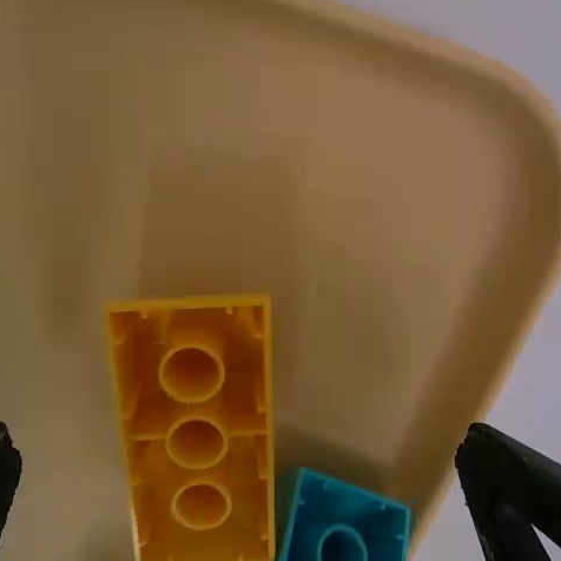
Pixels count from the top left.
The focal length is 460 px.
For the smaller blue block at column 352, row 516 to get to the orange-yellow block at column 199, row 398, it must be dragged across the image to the left.
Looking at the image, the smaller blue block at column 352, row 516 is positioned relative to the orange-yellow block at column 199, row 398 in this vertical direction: down.
